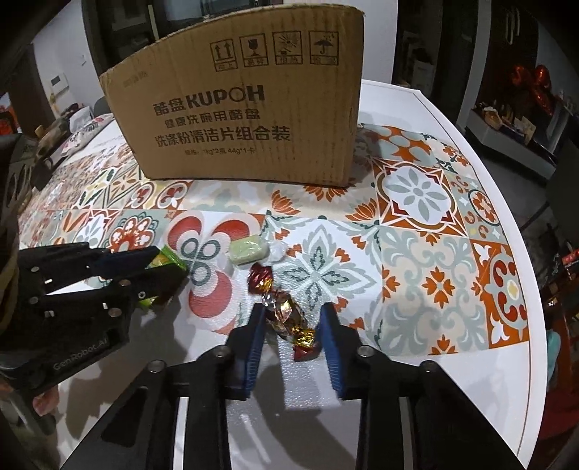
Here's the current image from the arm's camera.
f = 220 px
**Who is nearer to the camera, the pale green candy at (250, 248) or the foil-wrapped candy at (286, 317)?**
The foil-wrapped candy

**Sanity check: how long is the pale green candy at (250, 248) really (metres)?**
0.029m

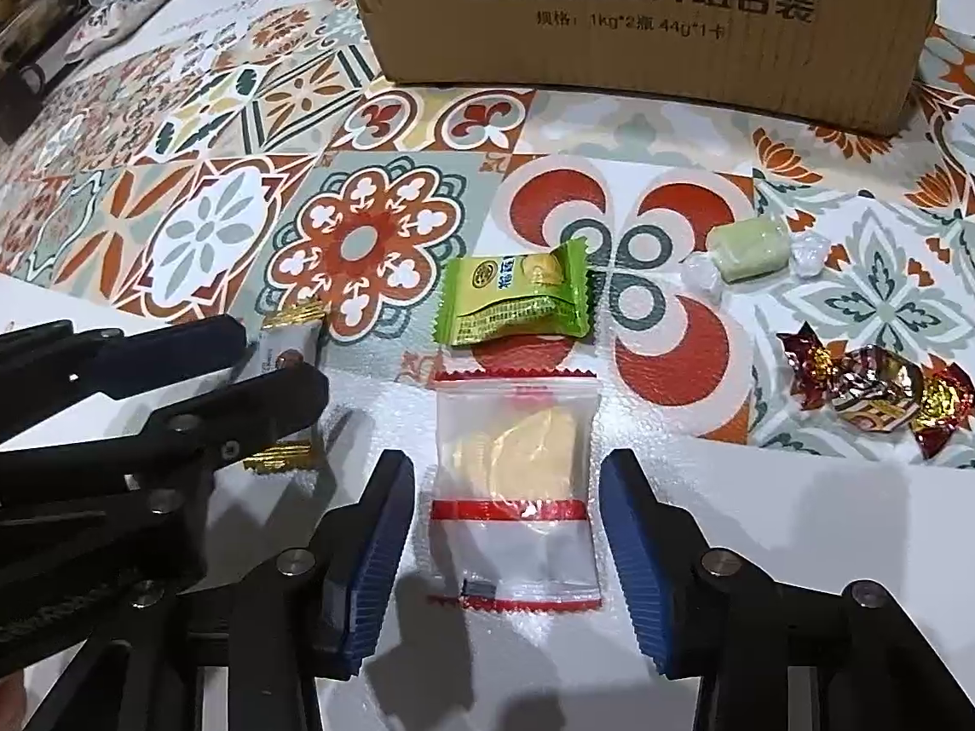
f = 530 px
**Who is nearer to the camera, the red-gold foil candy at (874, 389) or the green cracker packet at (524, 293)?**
The red-gold foil candy

